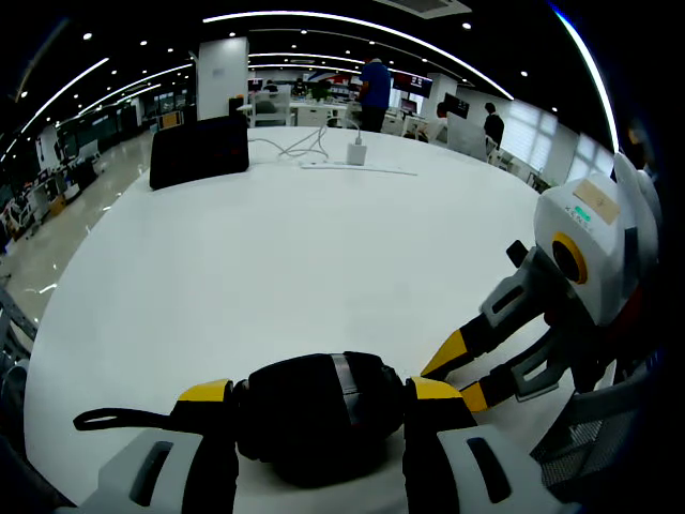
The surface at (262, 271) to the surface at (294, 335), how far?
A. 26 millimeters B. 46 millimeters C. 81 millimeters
C
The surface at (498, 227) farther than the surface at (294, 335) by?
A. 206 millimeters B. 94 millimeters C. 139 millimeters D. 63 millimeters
A
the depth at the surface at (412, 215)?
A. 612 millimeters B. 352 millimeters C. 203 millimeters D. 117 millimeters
B
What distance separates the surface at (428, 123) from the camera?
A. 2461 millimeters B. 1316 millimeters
A
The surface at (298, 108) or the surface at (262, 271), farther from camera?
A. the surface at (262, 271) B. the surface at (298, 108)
B
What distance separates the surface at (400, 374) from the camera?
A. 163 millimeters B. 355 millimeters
A
